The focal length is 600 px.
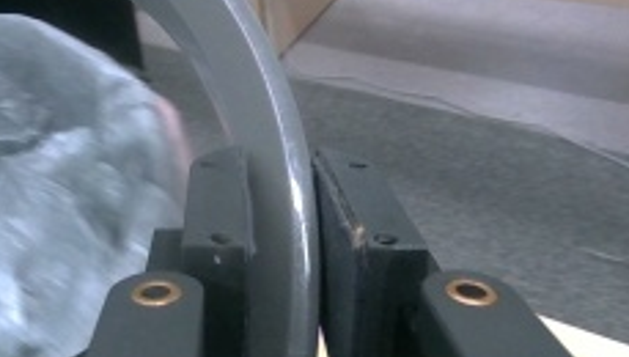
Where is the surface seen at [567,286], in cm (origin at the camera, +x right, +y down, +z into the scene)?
(48.8, 21.2, 127.1)

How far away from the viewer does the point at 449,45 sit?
1950 mm

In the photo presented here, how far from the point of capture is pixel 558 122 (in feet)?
5.424

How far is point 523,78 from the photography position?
1804mm

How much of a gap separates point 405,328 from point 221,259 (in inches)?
0.99

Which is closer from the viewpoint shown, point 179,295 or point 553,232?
point 179,295

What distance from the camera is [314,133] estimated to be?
5.373ft

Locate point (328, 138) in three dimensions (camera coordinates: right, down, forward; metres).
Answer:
(0.031, -0.107, 1.617)

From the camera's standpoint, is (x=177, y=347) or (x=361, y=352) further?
(x=361, y=352)

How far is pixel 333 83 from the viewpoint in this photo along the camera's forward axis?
5.951 ft

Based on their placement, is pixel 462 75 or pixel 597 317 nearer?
pixel 597 317

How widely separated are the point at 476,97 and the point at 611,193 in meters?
0.439

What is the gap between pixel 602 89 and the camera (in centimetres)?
175.7

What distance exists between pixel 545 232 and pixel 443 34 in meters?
0.855

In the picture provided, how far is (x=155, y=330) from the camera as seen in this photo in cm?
6.1

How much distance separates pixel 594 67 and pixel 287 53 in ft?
2.939

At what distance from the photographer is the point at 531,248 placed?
4.411 ft

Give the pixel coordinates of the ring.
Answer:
[215, 34]
